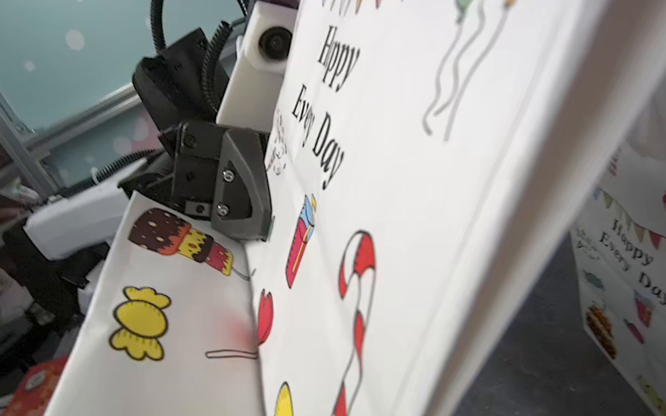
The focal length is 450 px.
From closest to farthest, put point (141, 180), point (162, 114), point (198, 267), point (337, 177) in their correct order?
point (337, 177) < point (198, 267) < point (162, 114) < point (141, 180)

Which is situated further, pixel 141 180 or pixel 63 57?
pixel 63 57

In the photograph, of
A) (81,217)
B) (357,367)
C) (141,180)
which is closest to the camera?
(357,367)

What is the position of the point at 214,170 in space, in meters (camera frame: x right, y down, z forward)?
(-0.079, -0.023, 0.289)

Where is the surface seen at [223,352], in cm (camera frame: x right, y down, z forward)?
(-4.3, 5.2, 16.9)

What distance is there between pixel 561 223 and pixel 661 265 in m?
0.36

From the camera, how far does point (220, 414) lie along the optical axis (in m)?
0.14

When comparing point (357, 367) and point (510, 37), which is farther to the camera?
point (357, 367)

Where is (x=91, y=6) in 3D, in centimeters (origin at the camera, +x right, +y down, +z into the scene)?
(-36.1, -27.9, 64.5)

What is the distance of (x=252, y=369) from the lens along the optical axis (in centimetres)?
17.1

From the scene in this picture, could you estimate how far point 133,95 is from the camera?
687 mm

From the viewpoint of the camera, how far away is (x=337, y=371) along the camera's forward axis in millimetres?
112

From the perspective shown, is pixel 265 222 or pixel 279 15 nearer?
pixel 265 222

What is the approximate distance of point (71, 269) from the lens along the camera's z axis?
504mm

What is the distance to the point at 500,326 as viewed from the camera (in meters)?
0.07

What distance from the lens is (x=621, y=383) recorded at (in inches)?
19.32

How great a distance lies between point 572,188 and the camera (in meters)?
0.06

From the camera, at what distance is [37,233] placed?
0.48m

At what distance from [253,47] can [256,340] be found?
6.48 inches

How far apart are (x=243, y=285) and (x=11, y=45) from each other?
2.176 feet

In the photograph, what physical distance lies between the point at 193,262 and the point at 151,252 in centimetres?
2.1

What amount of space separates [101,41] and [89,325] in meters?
0.64

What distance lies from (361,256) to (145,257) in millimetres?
132
